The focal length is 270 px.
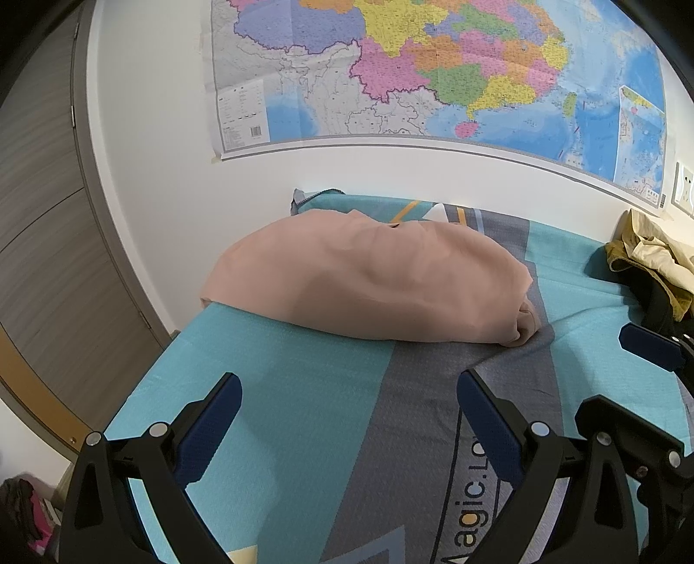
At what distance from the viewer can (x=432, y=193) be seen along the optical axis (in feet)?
1.362

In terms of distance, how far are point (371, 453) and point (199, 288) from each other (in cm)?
89.5

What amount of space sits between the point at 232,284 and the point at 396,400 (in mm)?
237

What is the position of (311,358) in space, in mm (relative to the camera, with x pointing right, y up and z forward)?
(-33, -53, 235)

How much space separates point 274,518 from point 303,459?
0.165 feet

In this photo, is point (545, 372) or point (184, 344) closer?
point (545, 372)

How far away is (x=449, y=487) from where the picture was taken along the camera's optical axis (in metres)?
0.137

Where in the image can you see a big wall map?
[433,73]

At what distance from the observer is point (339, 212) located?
43.7cm

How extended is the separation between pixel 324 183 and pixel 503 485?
0.514m

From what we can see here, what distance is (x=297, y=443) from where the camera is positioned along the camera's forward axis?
17.3 cm

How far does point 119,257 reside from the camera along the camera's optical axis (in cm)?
82.8

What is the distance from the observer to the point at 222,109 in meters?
0.434

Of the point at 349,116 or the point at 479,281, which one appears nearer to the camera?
the point at 479,281

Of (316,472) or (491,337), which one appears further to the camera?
(491,337)

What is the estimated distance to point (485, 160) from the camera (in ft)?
1.144

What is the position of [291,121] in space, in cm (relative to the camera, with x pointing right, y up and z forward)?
(-10.6, 33.4, 41.6)

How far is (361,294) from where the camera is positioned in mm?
239

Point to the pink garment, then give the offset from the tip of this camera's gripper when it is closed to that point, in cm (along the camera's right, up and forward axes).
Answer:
(369,282), offset (2.1, 5.1, 13.0)

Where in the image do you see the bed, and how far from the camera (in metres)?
(303, 411), 0.194 metres
